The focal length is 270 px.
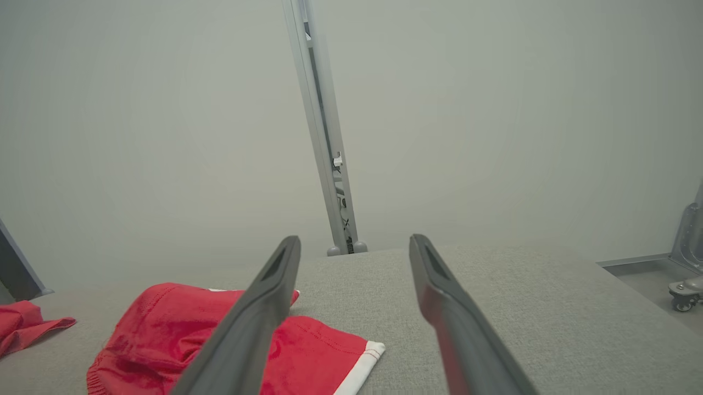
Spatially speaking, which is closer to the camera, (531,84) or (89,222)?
(531,84)

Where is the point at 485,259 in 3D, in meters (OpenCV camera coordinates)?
(0.199, 0.091, 0.393)

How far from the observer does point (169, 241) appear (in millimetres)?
763

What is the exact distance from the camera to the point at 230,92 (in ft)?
2.118

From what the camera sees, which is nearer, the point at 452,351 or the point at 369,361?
the point at 452,351

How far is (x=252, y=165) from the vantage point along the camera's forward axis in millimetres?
701

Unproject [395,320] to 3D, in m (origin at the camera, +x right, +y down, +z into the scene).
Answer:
(0.050, 0.135, 0.297)

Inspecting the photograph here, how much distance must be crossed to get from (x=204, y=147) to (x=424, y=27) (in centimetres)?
59.6

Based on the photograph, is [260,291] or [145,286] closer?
[260,291]

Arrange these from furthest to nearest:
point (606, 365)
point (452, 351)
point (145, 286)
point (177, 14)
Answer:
point (177, 14) → point (145, 286) → point (606, 365) → point (452, 351)

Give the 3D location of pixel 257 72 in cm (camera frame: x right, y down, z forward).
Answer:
(-21.3, -29.1, 63.2)

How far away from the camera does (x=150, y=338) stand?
249 millimetres

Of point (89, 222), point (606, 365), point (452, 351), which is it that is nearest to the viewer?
point (452, 351)

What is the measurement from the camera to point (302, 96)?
25.73 inches

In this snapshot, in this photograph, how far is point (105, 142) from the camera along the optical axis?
671 mm

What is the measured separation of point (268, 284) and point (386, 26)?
0.669 metres

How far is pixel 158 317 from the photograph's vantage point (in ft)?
0.848

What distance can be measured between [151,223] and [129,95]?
0.335 meters

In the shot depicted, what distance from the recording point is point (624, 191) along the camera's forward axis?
694 millimetres

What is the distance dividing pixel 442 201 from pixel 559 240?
363 mm

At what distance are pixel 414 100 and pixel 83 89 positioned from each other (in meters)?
0.795

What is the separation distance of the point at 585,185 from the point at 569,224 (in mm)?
117

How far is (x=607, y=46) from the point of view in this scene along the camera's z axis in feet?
1.918
